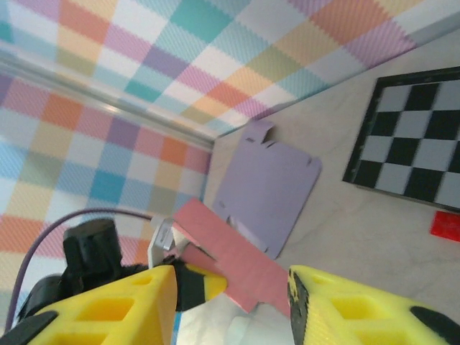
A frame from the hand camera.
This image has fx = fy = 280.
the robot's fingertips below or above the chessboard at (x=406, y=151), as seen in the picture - Below.
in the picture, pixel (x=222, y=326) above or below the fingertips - Below.
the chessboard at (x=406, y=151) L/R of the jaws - Right.
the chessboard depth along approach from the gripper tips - 29.3 cm.
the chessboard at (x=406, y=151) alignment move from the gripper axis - Right 24.5 cm, then down 7.0 cm.
